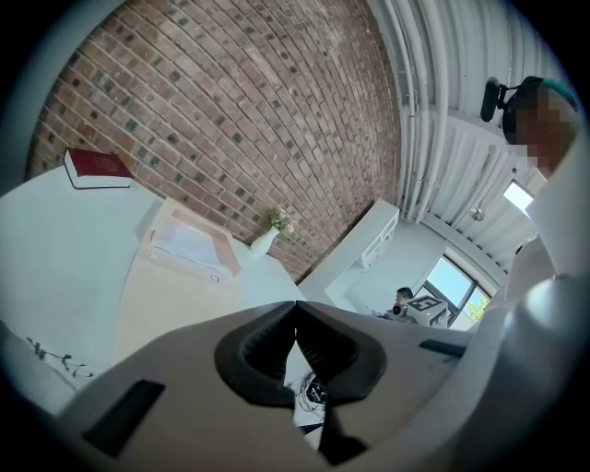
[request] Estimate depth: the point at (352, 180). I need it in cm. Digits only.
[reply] 116.2
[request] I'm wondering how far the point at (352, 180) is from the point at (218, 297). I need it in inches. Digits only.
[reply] 50.8
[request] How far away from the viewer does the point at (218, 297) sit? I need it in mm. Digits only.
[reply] 375
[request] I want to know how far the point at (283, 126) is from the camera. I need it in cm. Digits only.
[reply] 61.6
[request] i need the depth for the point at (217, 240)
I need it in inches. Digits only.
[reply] 23.5
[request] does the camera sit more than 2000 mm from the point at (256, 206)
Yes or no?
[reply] No.
